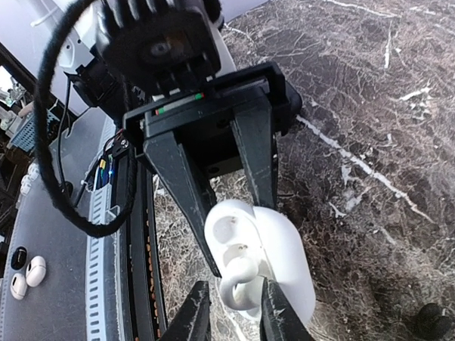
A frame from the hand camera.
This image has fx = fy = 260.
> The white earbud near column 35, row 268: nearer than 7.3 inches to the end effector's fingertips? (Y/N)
N
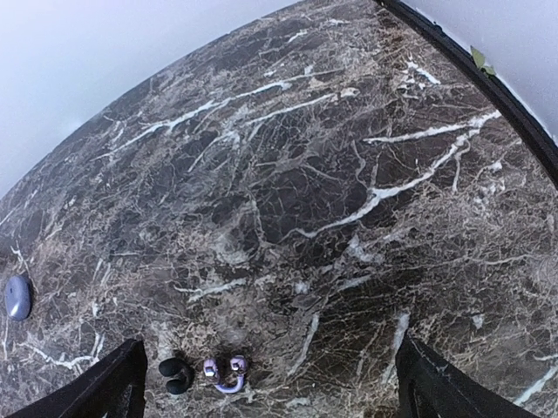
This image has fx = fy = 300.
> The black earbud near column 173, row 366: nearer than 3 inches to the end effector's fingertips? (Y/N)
N
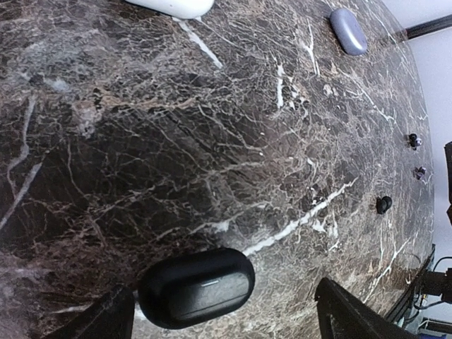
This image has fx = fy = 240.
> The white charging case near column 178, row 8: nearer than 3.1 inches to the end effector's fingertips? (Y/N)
N
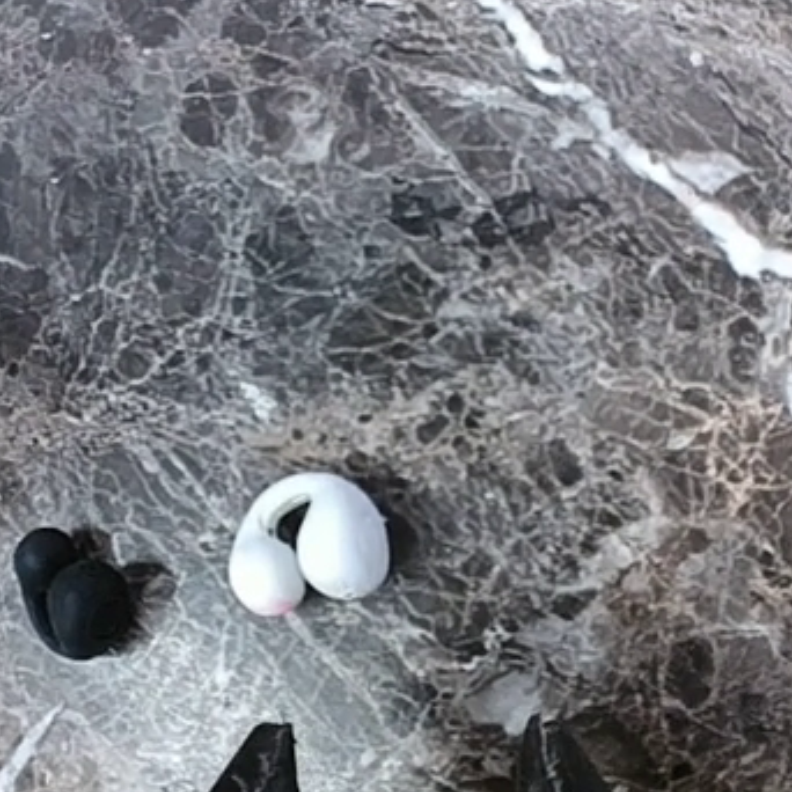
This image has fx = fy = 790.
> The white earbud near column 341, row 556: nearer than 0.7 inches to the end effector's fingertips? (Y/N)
N
